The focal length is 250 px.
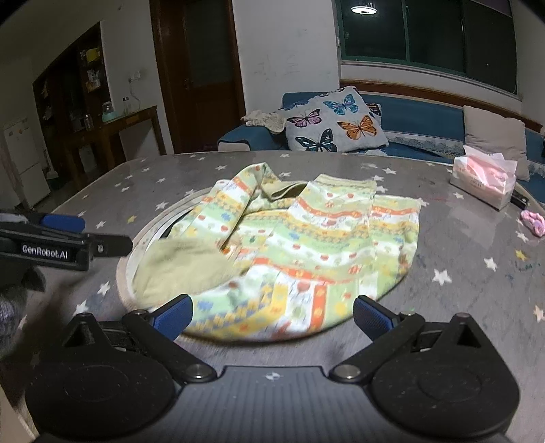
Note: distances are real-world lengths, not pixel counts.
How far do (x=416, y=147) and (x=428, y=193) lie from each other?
4.823ft

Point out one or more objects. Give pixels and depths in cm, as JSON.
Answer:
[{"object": "butterfly cushion", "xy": [336, 124], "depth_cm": 137.7}]

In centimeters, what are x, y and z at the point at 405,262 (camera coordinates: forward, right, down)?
(22.6, 13.2, 2.6)

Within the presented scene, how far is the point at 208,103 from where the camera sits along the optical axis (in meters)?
2.152

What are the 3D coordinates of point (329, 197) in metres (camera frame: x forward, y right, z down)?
(0.364, 0.085, -0.056)

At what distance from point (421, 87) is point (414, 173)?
2.070m

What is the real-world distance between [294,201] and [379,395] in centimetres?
30.6

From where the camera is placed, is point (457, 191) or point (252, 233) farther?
point (457, 191)

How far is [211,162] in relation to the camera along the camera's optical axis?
57.6 cm

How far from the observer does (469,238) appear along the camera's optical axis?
26.4cm

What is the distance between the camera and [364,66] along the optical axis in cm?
181.7

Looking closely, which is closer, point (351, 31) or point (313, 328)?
point (313, 328)

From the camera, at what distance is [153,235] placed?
0.346m

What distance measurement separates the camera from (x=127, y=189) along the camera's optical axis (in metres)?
0.518

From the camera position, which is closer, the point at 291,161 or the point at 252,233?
the point at 252,233

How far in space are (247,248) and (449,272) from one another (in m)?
0.233

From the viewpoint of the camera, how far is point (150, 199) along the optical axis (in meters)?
0.448

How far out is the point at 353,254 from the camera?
0.855 ft
